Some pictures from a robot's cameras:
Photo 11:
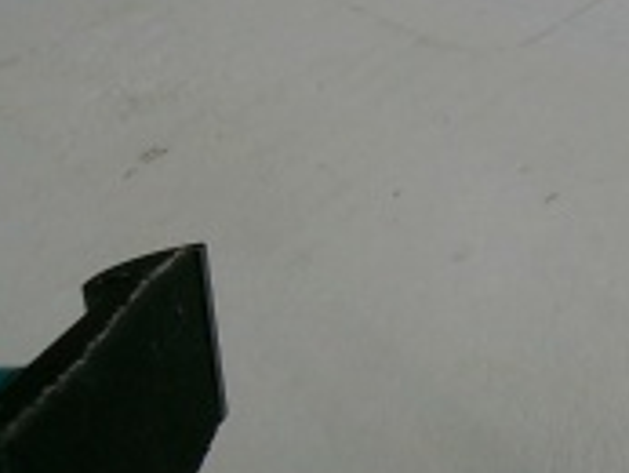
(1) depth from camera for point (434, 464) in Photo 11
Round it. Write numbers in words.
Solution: sixteen centimetres
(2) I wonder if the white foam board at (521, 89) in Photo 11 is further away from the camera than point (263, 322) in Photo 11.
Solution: yep
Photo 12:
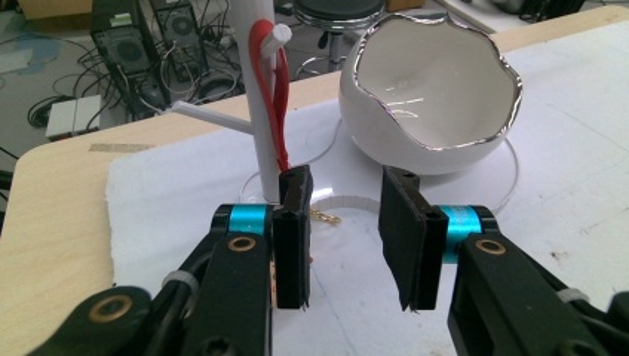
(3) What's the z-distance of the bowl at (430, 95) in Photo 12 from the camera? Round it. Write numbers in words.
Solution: thirty centimetres
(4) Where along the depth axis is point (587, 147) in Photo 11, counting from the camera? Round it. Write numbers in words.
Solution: twenty-two centimetres
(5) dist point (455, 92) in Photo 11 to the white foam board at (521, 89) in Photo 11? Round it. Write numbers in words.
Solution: two centimetres
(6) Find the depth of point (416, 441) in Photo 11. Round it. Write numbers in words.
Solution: sixteen centimetres
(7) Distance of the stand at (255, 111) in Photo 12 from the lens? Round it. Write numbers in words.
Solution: nineteen centimetres
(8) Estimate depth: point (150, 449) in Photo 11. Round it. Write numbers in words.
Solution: eight centimetres
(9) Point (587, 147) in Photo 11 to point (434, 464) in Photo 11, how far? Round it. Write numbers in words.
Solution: eleven centimetres
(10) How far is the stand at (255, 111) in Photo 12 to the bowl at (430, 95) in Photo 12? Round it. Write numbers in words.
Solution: eighteen centimetres
